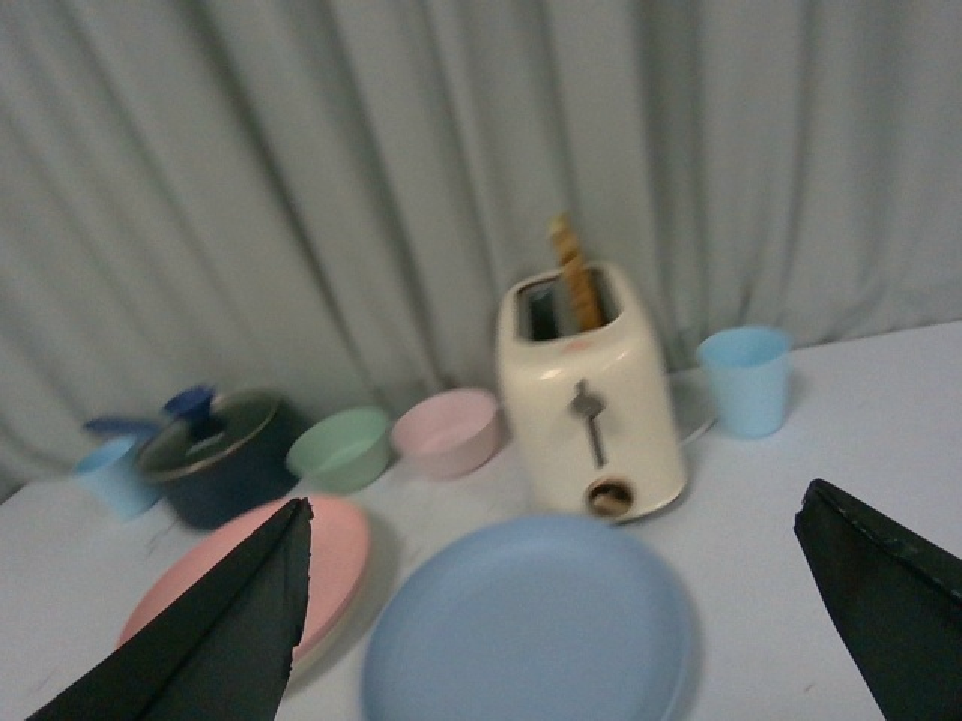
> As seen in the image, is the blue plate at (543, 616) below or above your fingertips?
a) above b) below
b
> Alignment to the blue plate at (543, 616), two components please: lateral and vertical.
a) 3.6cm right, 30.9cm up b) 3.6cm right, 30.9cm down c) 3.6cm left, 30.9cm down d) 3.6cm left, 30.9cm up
b
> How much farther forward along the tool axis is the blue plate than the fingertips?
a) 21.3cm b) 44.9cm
a
